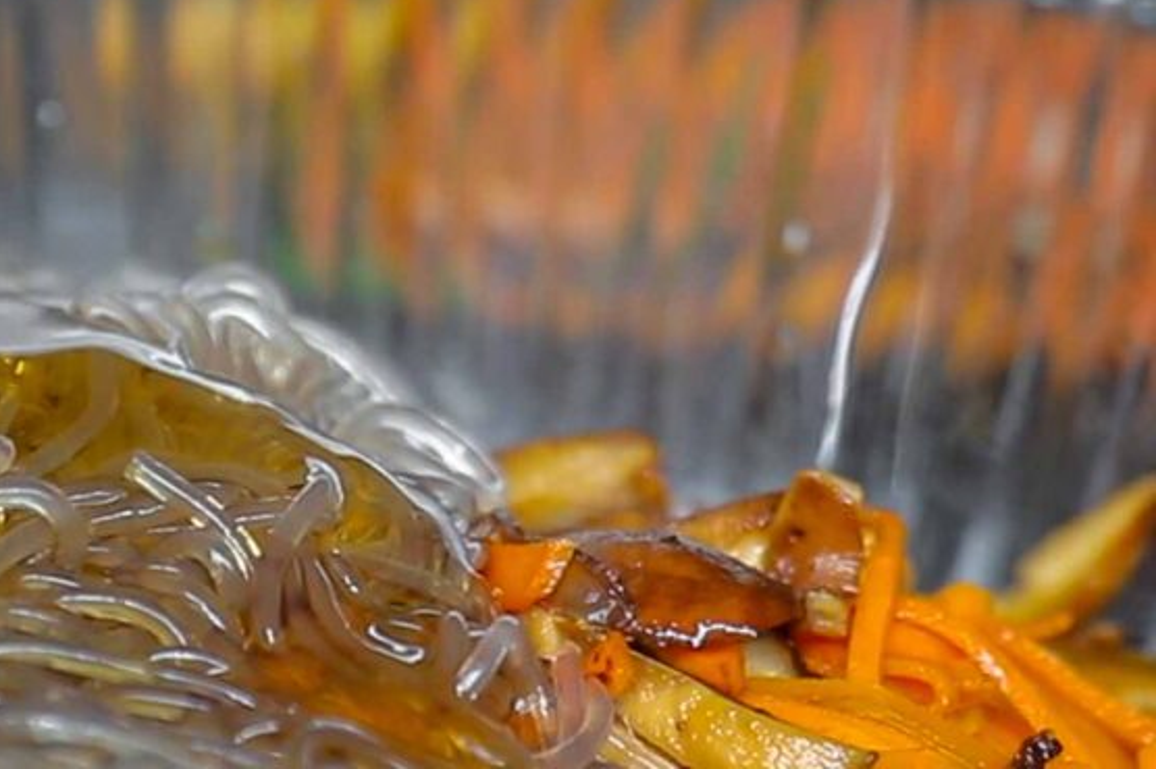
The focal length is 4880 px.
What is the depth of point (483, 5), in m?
0.440
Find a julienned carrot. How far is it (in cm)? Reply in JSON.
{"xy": [876, 599], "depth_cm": 38.4}
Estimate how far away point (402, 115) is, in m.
0.441
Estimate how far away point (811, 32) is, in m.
0.435
